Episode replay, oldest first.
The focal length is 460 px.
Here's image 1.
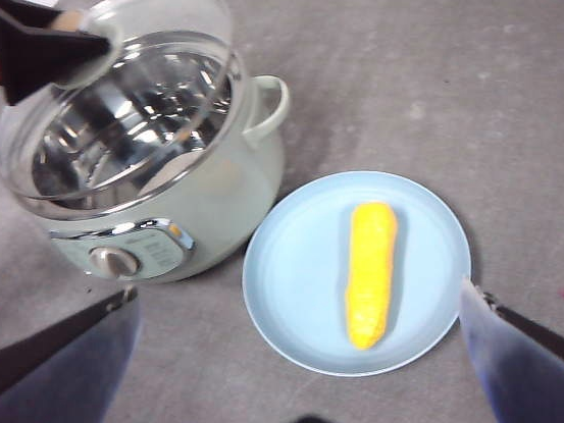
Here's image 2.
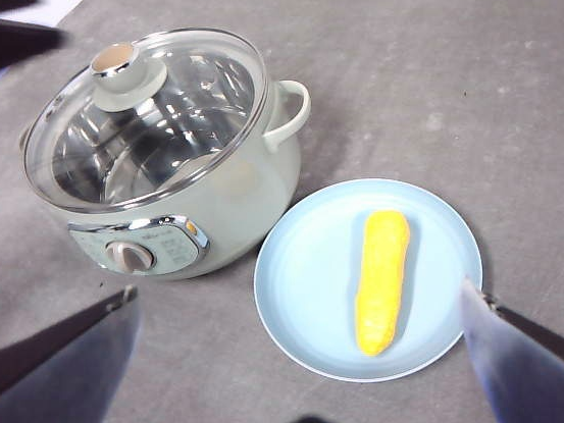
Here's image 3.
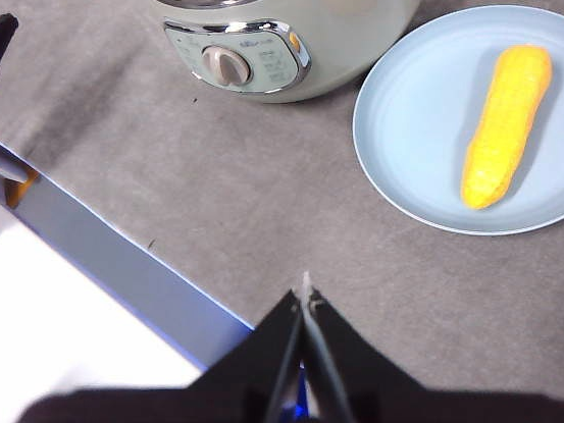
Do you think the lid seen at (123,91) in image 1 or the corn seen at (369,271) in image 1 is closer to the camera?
corn

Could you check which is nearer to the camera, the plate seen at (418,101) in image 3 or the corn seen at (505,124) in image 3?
corn

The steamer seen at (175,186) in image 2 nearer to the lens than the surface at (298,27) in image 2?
yes

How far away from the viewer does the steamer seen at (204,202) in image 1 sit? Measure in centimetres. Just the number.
38.8

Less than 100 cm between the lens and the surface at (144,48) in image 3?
yes

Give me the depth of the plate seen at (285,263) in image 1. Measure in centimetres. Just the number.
44.2

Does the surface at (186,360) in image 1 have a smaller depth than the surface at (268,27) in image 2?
yes

